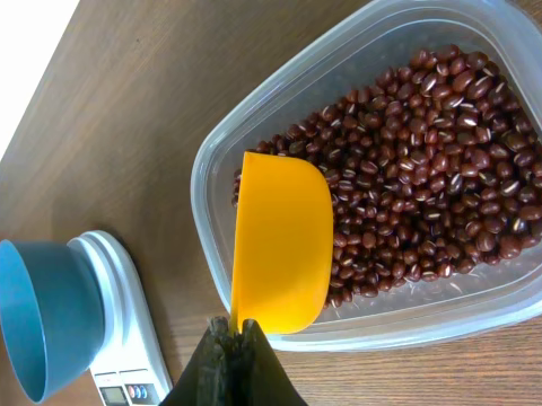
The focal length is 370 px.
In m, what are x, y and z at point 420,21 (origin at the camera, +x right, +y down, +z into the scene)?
(0.051, -0.062, 0.129)

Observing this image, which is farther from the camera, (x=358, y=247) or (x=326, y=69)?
(x=358, y=247)

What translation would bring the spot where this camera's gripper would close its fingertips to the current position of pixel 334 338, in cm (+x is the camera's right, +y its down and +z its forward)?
(3.4, 2.1, 5.9)

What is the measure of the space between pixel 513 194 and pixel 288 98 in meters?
0.095

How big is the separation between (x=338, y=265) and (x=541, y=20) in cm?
13.6

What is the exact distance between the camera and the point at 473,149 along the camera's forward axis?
14.9 cm

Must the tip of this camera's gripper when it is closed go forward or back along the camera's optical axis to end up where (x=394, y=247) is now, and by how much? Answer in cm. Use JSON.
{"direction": "forward", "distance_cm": 7.9}

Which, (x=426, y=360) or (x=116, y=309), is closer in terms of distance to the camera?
(x=426, y=360)

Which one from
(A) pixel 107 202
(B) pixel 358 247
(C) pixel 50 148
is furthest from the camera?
(C) pixel 50 148

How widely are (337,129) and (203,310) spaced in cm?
21.6

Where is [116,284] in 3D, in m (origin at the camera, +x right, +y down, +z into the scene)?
(-0.156, 0.083, 0.359)

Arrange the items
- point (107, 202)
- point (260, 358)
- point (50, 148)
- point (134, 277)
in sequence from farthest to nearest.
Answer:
point (50, 148) > point (107, 202) > point (134, 277) > point (260, 358)

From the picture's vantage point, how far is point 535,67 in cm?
10.5

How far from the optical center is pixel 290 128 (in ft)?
0.615

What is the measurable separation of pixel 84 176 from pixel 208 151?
33.4 centimetres

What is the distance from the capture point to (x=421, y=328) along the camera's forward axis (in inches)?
5.17

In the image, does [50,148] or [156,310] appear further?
[50,148]

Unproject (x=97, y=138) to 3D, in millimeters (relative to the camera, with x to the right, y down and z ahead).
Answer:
(-206, -77, 419)

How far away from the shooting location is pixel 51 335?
0.303 metres

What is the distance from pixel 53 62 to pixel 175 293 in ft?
1.227

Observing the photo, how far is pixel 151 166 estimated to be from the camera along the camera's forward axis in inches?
13.89

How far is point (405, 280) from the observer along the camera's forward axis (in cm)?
17.3

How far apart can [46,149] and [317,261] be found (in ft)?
1.809

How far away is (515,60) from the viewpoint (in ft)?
0.359

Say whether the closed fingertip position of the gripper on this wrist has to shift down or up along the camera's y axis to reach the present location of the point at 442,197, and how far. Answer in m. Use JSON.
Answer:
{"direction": "up", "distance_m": 0.037}

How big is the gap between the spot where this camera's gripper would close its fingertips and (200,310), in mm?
245

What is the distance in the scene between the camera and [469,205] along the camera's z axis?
153 millimetres
